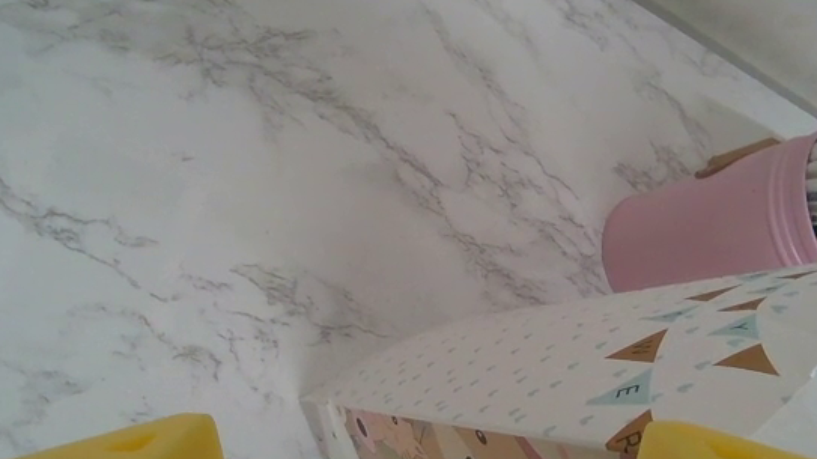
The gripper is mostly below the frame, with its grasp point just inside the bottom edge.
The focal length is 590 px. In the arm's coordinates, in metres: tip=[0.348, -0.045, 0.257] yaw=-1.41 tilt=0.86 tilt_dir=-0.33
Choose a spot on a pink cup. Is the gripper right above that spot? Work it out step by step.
Pink cup: pixel (736, 221)
Spot straight below the gripper: (209, 410)
Offset right in the image ≈ 0.280 m
Offset up in the image ≈ 0.117 m
Image right, in the arm's axes = (cos(yaw), sin(yaw)) = (cos(-1.41), sin(-1.41)) = (0.160, -0.987)
Image up, in the arm's axes = (-sin(yaw), cos(yaw)) = (0.987, 0.160)
Move = offset right × image right + offset up × image up = 0.280 × (0.160, -0.987) + 0.117 × (0.987, 0.160) = (0.160, -0.258) m
Goal = tip + move = (0.348, -0.045) + (0.160, -0.258) = (0.508, -0.303) m
Distance to move = √(0.160² + (-0.258)²) = 0.304 m
Lined up (within 0.02 m)? 0.304 ≥ 0.02, so no
